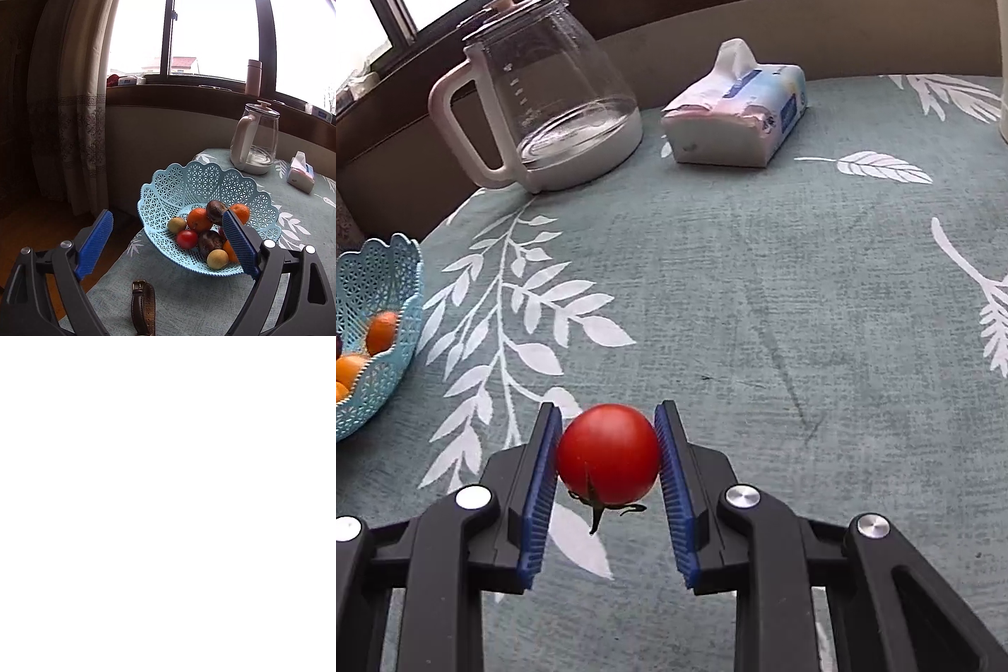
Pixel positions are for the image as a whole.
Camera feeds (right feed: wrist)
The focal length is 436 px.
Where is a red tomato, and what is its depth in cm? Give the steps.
Position in the image: (608, 453)
Edge pixels: (564, 485), (657, 439)
Size in pixels = sqrt((657 - 564)**2 + (485 - 439)**2) = 104 px
Actual size ~ 2.6 cm
Depth = focal length * actual size / size in pixels = 436 * 2.6 / 104 = 10.9 cm
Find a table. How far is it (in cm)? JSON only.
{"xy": [824, 333], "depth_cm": 18.7}
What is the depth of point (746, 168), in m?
0.326
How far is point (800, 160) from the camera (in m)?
0.301
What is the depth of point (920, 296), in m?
0.174
